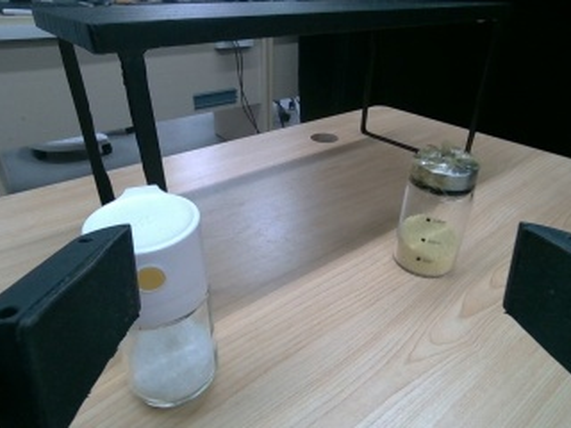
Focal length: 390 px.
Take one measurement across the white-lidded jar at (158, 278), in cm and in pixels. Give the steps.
Real size ≈ 15.8 cm
Edge pixels: (130, 188), (195, 396)
Size in pixels = √((195 − 130)² + (396 − 188)²) = 218 px
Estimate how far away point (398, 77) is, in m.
1.42
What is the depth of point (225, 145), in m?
0.77
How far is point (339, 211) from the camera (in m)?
0.54
